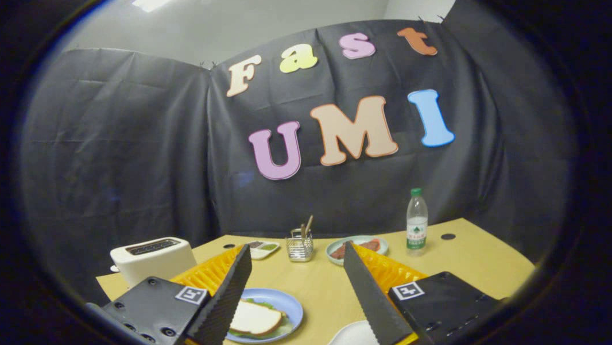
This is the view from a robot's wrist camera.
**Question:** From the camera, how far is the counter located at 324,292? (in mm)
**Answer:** 380

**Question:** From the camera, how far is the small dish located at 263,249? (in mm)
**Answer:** 705

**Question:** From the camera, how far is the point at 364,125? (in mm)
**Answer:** 870

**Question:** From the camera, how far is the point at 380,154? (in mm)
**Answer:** 844

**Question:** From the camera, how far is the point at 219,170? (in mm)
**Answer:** 1159

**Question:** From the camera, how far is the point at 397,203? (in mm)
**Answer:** 810

